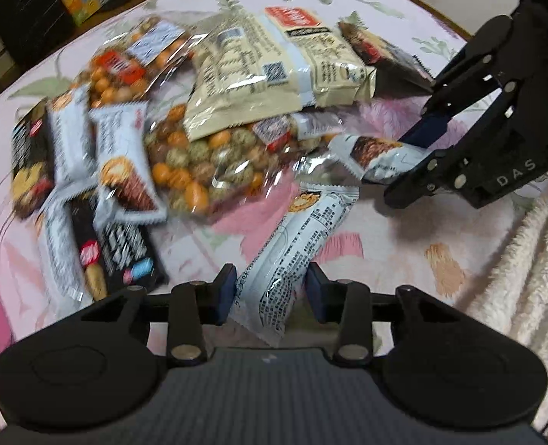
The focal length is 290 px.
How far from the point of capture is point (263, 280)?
14.4 centimetres

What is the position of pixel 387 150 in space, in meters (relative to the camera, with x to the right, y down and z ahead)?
(0.067, -0.041, 0.156)

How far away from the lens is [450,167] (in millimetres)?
120

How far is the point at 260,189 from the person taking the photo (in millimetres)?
197

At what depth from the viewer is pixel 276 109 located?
18.2cm

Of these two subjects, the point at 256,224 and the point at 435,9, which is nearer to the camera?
the point at 256,224

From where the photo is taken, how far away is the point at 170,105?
22.4 cm

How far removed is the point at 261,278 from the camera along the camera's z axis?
145 millimetres

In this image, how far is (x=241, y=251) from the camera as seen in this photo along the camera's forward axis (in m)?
0.185

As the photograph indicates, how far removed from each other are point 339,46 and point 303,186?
120 millimetres

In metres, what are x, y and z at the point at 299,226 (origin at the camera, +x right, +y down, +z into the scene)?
(0.014, 0.002, 0.156)

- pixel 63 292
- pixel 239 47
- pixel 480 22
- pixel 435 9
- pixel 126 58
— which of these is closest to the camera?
pixel 63 292

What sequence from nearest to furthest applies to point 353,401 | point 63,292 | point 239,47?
point 353,401 < point 63,292 < point 239,47

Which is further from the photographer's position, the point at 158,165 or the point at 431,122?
the point at 158,165

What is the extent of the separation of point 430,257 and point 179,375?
19.2 centimetres

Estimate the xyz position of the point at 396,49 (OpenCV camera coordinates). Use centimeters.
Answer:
(12.1, -16.5, 22.1)

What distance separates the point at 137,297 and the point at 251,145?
126 mm

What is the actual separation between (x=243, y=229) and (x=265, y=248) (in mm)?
37

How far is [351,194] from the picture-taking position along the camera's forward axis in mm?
169

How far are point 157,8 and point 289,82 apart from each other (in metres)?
0.290

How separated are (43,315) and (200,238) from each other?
0.146 m

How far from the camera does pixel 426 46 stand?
10.85 inches
